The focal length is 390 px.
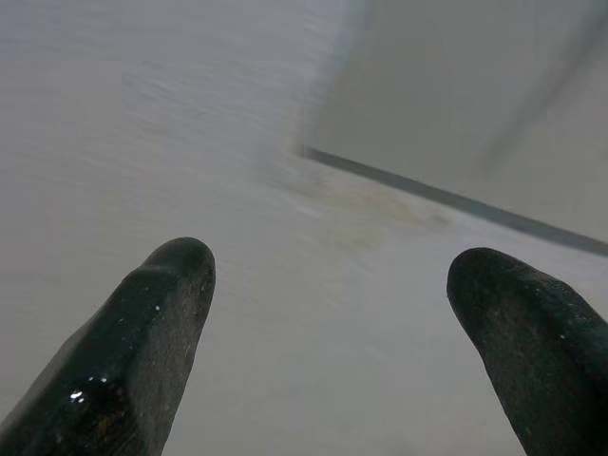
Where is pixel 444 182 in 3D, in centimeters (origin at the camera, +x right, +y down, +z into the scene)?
(8.1, -2.9, 23.2)

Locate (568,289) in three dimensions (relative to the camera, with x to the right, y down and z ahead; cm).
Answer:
(5.0, 1.1, 7.5)

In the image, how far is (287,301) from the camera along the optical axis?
28.3cm

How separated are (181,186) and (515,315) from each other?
189 millimetres

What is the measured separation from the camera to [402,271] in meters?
0.276

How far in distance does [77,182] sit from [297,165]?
123mm

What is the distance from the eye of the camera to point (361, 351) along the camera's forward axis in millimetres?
328

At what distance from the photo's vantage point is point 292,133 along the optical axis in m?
0.207

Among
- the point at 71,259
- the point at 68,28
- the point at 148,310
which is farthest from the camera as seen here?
the point at 71,259

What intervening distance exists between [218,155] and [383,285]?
0.150m

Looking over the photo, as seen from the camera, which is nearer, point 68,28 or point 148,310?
point 148,310

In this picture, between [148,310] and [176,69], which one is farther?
[176,69]

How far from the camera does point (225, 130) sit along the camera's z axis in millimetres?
203

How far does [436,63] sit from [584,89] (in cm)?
8.5

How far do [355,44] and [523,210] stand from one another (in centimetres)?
15.5

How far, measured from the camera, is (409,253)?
266 millimetres

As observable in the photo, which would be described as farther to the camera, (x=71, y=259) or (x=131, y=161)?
(x=71, y=259)

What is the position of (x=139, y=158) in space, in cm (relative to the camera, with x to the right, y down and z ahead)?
(-9.2, -4.0, 20.7)

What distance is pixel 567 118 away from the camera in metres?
0.212

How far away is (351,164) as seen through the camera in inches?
8.68

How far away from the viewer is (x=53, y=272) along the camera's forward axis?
245 mm

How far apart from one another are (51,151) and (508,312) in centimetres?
22.2

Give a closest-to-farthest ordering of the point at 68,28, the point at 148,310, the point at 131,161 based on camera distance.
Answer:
the point at 148,310
the point at 68,28
the point at 131,161
